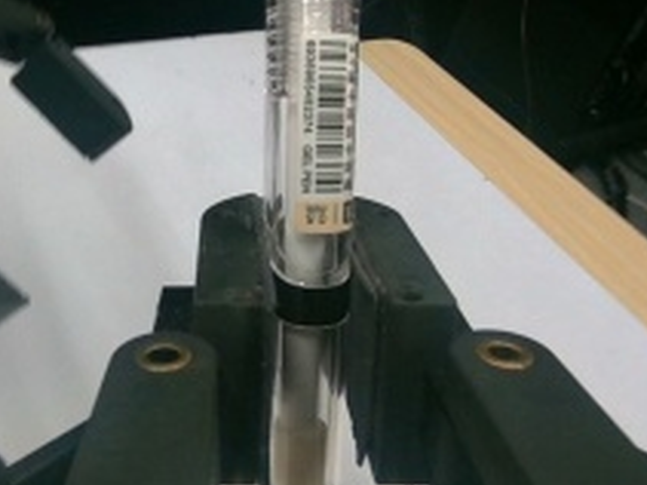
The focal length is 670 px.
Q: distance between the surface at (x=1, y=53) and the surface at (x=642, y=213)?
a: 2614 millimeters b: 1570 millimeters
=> b
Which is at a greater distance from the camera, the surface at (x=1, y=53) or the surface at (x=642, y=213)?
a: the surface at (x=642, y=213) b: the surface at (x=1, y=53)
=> a
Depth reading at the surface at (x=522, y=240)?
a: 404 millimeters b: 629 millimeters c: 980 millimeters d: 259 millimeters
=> a
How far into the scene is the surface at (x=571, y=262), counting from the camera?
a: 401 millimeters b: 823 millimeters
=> a
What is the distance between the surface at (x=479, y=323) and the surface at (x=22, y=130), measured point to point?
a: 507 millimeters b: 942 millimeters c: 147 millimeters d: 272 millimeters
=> d
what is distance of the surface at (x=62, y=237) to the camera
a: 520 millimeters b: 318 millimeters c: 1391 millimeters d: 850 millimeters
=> b
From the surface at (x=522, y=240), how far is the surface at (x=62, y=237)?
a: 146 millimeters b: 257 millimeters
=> b
